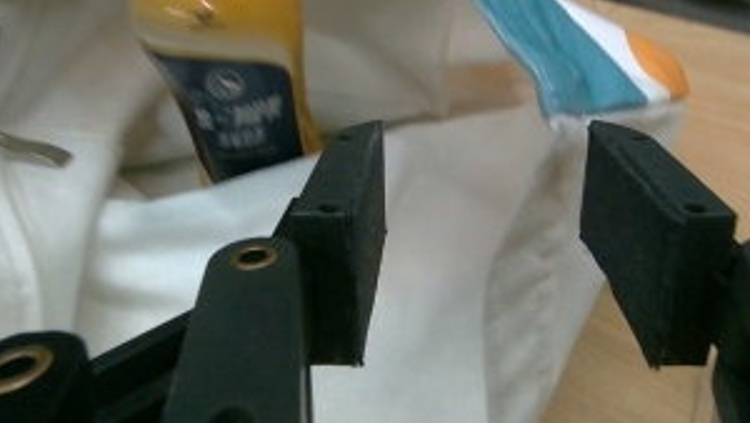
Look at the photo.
Input: width of the dark label?
Output: ~4.4 cm
Input: Depth of the white bag from the viewer?
Output: ~20.2 cm
Input: What's the distance from my viewpoint to the dark label?
Output: ~20.9 cm
